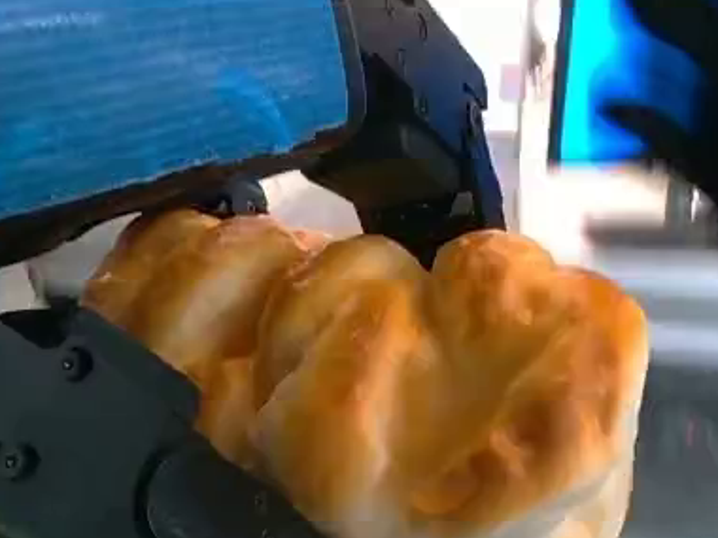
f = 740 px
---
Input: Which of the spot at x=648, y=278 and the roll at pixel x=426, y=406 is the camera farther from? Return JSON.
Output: {"value": "spot at x=648, y=278"}
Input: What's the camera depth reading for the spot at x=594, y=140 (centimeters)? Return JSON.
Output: {"value_cm": 116.0}
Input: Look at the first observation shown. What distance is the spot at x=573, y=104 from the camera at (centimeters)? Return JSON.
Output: {"value_cm": 113.6}
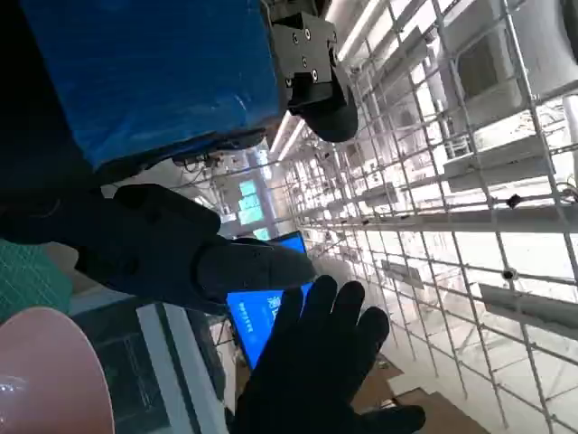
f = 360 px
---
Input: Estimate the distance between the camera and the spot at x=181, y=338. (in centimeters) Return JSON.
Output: {"value_cm": 110.8}
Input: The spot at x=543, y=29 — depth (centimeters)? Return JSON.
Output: {"value_cm": 228.4}
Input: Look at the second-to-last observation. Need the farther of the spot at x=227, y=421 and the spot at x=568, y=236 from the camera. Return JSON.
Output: {"value": "spot at x=568, y=236"}
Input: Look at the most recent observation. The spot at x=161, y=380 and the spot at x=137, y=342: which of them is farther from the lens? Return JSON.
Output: {"value": "spot at x=137, y=342"}
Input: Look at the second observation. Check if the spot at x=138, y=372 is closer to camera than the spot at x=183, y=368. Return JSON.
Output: {"value": false}
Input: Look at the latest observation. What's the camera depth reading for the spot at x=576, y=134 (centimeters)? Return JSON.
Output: {"value_cm": 224.3}
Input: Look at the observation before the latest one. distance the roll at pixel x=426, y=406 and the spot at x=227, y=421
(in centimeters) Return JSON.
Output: {"value_cm": 3.2}
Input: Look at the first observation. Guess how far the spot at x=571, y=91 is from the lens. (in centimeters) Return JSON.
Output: {"value_cm": 112.8}
